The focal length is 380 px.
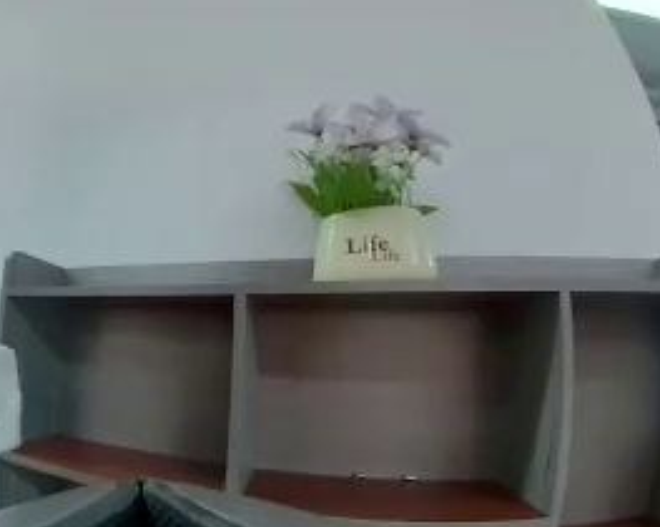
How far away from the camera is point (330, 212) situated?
0.402 metres

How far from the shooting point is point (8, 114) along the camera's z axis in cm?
54.4

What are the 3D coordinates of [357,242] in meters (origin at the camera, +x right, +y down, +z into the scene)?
(0.026, -0.020, 0.374)

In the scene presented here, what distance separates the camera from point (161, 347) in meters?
0.436

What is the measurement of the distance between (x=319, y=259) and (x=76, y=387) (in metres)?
0.366

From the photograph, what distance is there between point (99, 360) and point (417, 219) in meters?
0.420

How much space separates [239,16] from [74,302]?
53.5 cm

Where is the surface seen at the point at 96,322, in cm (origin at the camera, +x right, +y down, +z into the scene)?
(-30.7, 7.8, 43.8)

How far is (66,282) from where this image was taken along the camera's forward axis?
1.466ft

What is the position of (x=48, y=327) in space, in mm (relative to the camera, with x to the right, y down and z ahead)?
(-360, 82, 397)

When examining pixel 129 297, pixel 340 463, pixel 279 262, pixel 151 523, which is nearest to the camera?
pixel 151 523

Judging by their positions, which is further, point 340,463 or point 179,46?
point 179,46

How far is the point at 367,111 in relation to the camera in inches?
14.57

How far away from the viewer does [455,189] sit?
0.505m

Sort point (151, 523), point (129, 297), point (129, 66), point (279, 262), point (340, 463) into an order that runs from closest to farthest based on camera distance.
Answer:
1. point (151, 523)
2. point (129, 297)
3. point (340, 463)
4. point (279, 262)
5. point (129, 66)

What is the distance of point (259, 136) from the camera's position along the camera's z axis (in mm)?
523

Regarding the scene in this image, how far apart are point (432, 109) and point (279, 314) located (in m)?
0.342

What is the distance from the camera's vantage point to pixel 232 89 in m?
0.544

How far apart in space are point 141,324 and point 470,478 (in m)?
0.438

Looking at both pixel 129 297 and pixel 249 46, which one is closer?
pixel 129 297

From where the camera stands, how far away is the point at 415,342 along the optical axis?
0.458 m

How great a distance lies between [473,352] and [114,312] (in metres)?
0.447

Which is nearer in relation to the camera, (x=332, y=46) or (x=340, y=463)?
(x=340, y=463)
